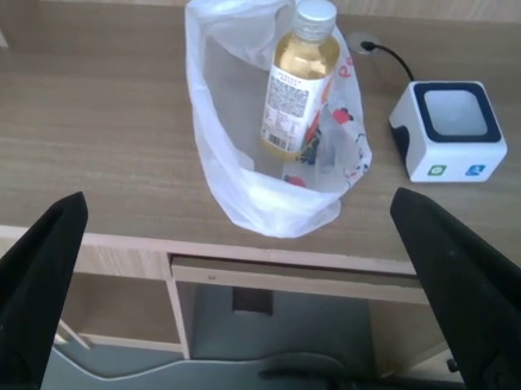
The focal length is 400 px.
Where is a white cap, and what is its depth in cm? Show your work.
Pixel: (315, 17)
Edge pixels: (294, 20), (336, 20)
Size in pixels = 336 - 294 = 42 px
Actual size ~ 3.8 cm
Distance from the camera = focal length * actual size / size in pixels = 400 * 3.8 / 42 = 36.2 cm
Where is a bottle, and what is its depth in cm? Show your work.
Pixel: (308, 49)
Edge pixels: (270, 71), (330, 86)
Size in pixels = sqrt((330 - 270)**2 + (86 - 71)**2) = 62 px
Actual size ~ 6.5 cm
Distance from the camera = focal length * actual size / size in pixels = 400 * 6.5 / 62 = 41.9 cm
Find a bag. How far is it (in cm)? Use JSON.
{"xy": [278, 200], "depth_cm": 37.2}
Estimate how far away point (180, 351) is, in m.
1.049
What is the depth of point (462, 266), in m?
0.094
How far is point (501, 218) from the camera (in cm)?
46.1
